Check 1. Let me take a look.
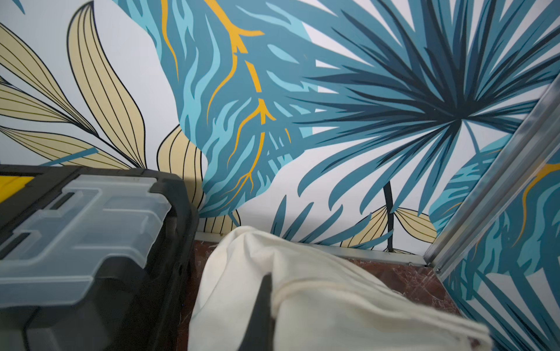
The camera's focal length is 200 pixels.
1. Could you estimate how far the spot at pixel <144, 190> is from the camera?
Approx. 0.209 m
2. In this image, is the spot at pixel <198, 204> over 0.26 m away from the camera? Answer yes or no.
Yes
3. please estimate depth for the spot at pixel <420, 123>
Approx. 0.306 m
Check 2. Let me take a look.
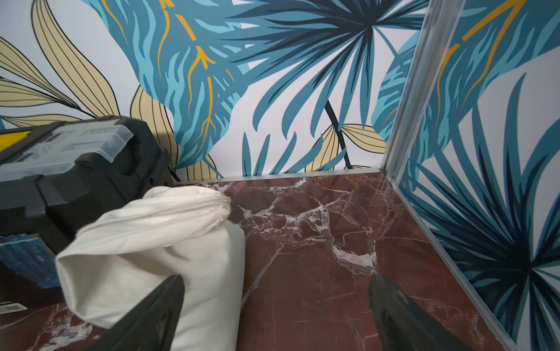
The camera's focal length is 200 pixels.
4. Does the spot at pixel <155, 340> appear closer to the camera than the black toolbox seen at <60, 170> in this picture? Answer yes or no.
Yes
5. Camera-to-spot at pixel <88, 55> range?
Approx. 0.352 m
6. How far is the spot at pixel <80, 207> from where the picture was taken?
Approx. 0.197 m
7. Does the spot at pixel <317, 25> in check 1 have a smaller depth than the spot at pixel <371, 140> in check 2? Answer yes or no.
Yes
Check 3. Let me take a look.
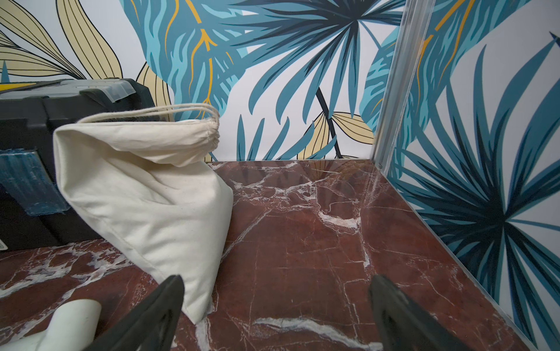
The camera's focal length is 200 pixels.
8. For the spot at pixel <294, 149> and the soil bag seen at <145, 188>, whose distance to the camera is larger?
The spot at pixel <294, 149>
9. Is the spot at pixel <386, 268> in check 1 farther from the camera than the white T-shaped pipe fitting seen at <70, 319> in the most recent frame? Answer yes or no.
Yes
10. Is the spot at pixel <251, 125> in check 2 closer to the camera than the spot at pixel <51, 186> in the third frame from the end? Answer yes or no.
No
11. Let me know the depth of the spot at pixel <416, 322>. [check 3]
Approx. 0.066 m
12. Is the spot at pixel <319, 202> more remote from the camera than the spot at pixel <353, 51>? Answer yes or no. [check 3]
No
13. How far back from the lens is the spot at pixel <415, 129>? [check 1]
Approx. 0.311 m
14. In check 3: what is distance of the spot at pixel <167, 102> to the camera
Approx. 0.453 m
